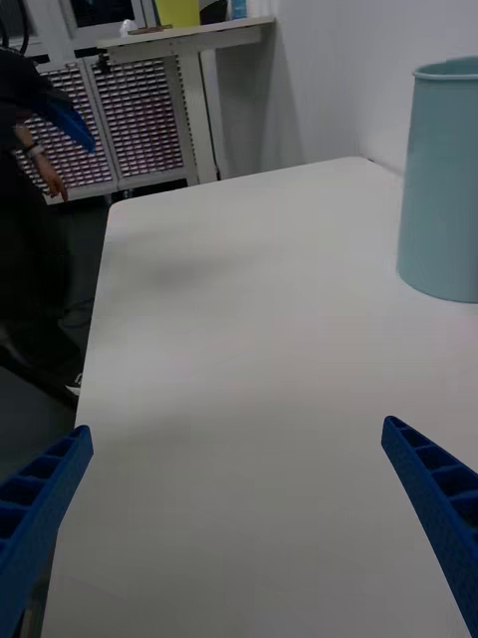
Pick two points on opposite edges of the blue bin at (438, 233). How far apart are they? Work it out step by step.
Physical size ≈ 25.5 cm
Edges: (438, 63), (438, 296)
Size in pixels = 296 − 63 = 233 px
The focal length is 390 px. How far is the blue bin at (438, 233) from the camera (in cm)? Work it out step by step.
Distance = focal length × physical size / size in pixels = 390 × 25.5 / 233 = 42.7 cm
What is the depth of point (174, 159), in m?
3.668
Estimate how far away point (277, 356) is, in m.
0.406
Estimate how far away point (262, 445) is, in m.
0.323
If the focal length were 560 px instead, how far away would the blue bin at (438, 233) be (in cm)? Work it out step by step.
Distance = focal length × physical size / size in pixels = 560 × 25.5 / 233 = 61.3 cm
